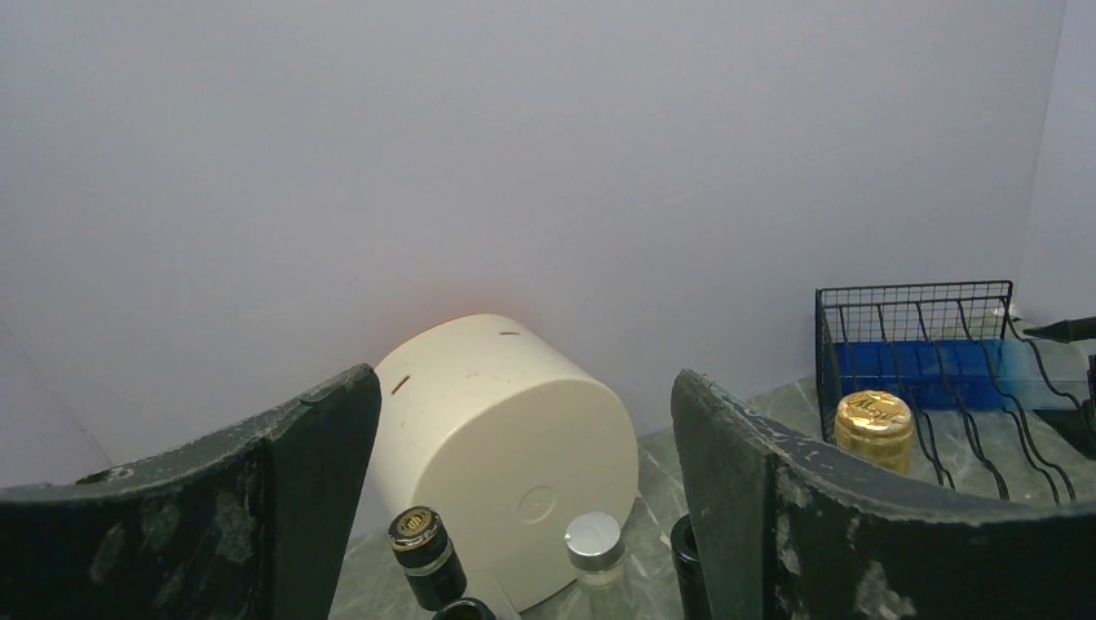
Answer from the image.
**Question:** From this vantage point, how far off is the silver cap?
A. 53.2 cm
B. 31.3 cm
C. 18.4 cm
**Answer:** B

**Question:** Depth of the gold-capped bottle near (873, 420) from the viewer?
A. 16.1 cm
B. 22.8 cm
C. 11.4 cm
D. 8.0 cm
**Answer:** B

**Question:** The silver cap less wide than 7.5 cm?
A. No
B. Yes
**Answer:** B

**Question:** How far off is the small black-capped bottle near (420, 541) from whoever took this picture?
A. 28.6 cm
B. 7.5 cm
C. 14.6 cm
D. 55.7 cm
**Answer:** A

